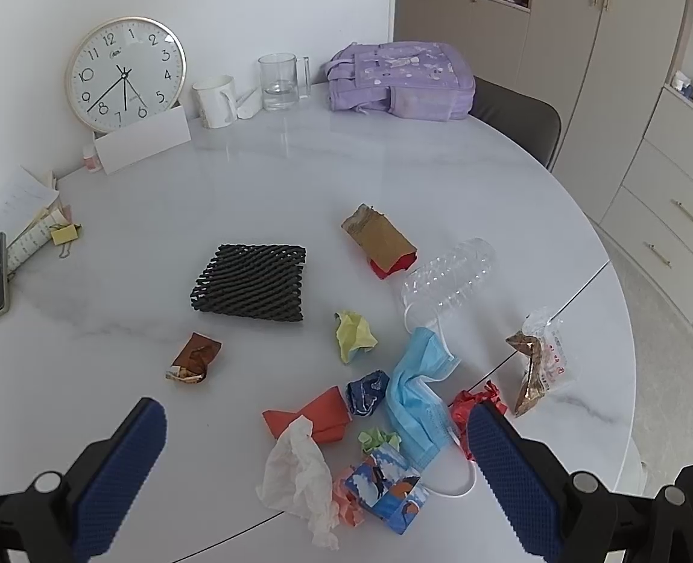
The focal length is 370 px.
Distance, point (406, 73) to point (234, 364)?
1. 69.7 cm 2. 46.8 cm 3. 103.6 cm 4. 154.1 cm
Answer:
1
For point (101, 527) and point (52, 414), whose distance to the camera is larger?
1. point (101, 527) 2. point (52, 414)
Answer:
2
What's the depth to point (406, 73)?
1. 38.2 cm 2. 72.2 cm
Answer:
2
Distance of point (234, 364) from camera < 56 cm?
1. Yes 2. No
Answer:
1
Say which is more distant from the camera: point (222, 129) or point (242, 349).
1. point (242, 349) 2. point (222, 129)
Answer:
2
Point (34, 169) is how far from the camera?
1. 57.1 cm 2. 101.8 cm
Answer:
1
